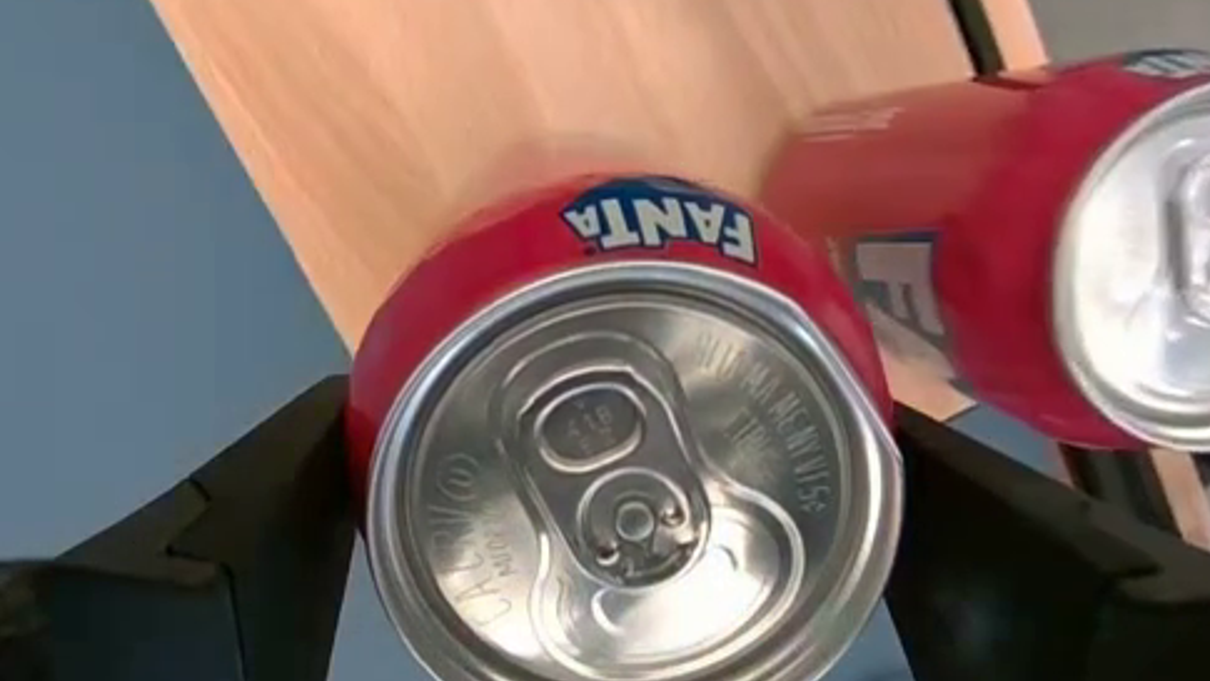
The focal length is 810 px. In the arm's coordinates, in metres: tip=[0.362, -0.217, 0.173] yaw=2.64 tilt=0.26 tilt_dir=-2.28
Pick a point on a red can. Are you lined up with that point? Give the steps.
Red can: pixel (627, 457)
Where the gripper would land: (621, 431)
Error right in the picture ≈ -0.004 m
Error up in the picture ≈ 0.005 m, ignoring height (the point only appears below the landing spot because of the viewpoint)
Picture right, in the arm's axes = (cos(yaw), sin(yaw)) = (cos(2.64), sin(2.64)) = (-0.877, 0.481)
Picture up, in the arm's axes = (-sin(yaw), cos(yaw)) = (-0.481, -0.877)
Move = error right × picture right + error up × picture up = -0.004 × (-0.877, 0.481) + 0.005 × (-0.481, -0.877) = (0.001, -0.006) m
Target = tip + move = (0.362, -0.217) + (0.001, -0.006) = (0.363, -0.223) m
Distance to move = √(0.001² + (-0.006)²) = 0.006 m
Lined up (within 0.02 m)? 0.006 < 0.02, so yes
